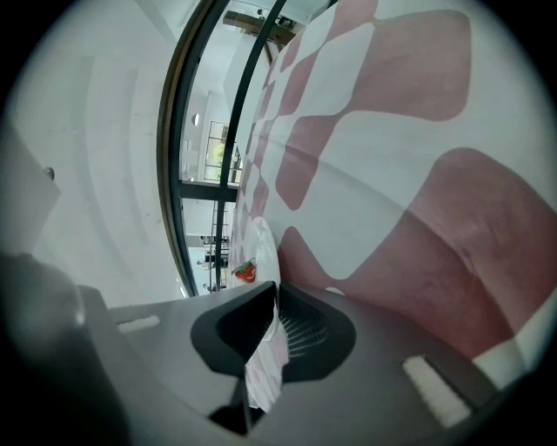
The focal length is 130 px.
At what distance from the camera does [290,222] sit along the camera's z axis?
0.412 ft

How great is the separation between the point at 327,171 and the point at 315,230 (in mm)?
42

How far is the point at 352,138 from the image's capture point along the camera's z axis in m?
0.07

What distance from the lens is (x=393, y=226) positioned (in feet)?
0.15

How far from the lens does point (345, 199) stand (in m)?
0.07

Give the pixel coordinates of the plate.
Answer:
[261, 252]

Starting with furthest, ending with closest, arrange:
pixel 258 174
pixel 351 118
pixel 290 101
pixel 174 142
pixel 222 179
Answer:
pixel 222 179
pixel 174 142
pixel 258 174
pixel 290 101
pixel 351 118

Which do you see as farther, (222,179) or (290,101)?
(222,179)

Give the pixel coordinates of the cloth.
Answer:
[419,158]

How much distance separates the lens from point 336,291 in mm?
72

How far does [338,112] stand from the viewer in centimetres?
7.2

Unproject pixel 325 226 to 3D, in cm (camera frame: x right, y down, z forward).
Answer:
(3.0, 0.4, 8.4)

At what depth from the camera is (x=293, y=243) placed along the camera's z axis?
0.12m

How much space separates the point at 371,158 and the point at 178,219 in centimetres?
64.2

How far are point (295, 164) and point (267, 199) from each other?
7.3 cm

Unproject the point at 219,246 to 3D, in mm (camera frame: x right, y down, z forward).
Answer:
(-321, 138, 660)

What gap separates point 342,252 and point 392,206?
0.04 m

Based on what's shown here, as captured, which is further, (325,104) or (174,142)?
(174,142)

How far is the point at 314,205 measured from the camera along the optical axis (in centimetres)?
9.5
